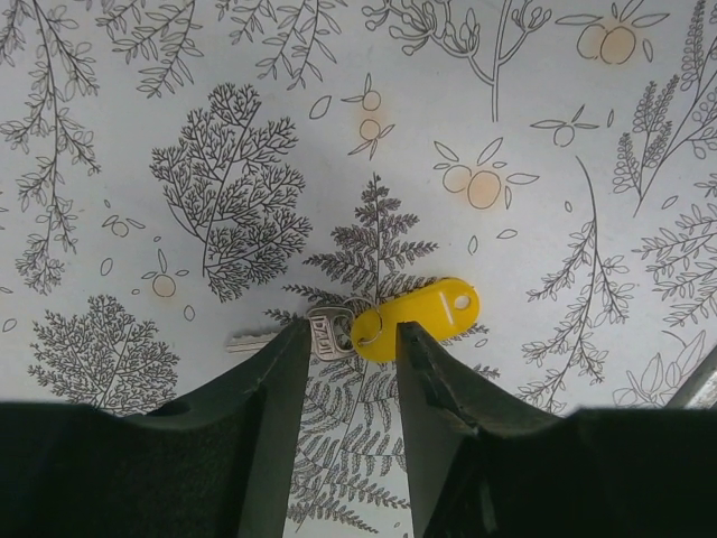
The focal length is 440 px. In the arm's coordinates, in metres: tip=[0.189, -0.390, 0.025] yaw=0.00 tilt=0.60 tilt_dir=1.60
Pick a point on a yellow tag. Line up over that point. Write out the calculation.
Yellow tag: pixel (446, 307)
Going straight down, the gripper lands at: (351, 315)
Error right in the picture ≈ 0.035 m
Error up in the picture ≈ 0.004 m
Picture right, in the arm's axes = (cos(yaw), sin(yaw)) = (cos(0.00), sin(0.00)) = (1.000, 0.000)
Picture up, in the arm's axes = (-sin(yaw), cos(yaw)) = (0.000, 1.000)
Move = error right · picture right + error up · picture up = 0.035 · (1.000, 0.000) + 0.004 · (0.000, 1.000) = (0.035, 0.004) m
Goal = tip + move = (0.189, -0.390) + (0.035, 0.004) = (0.224, -0.386) m
Length of the move = √(0.035² + 0.004²) = 0.035 m
Lined up before moving (within 0.02 m)? 0.035 ≥ 0.02, so no
